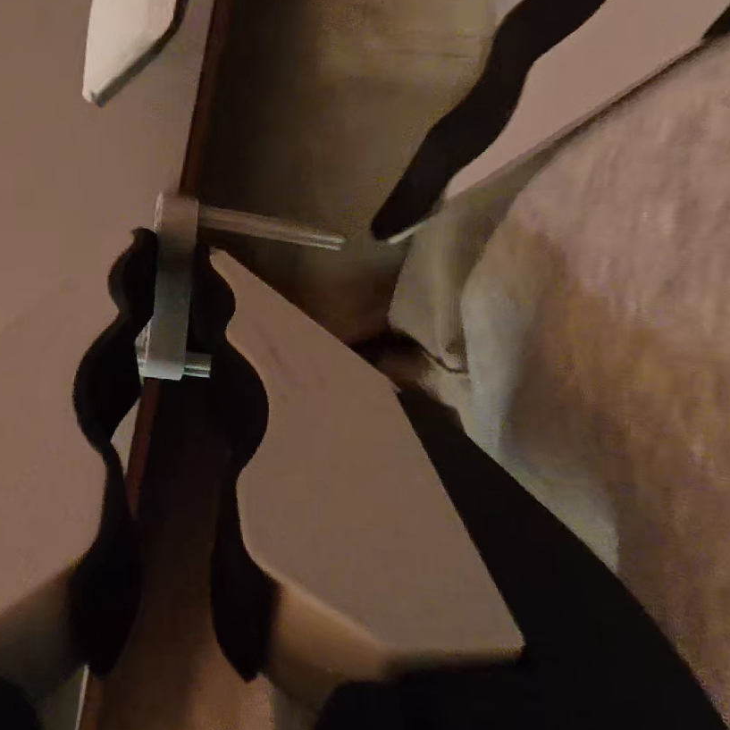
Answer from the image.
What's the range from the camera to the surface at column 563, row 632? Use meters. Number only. 0.075
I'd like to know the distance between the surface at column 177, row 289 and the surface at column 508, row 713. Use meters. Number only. 0.102
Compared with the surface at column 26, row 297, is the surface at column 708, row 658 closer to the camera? Yes
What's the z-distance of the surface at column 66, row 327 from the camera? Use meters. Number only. 0.098
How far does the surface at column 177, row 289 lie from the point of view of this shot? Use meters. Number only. 0.143
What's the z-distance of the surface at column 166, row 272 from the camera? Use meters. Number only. 0.141
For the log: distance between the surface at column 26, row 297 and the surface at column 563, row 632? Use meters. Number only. 0.121
